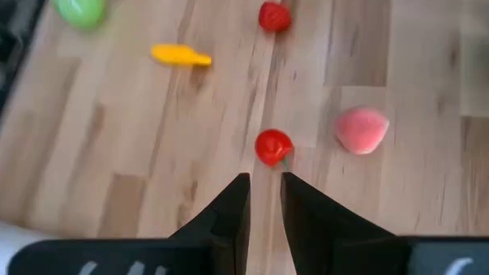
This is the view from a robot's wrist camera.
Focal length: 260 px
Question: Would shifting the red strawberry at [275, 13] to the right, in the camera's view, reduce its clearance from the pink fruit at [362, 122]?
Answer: yes

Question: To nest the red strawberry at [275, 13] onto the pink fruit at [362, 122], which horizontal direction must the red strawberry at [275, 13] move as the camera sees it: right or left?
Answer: right

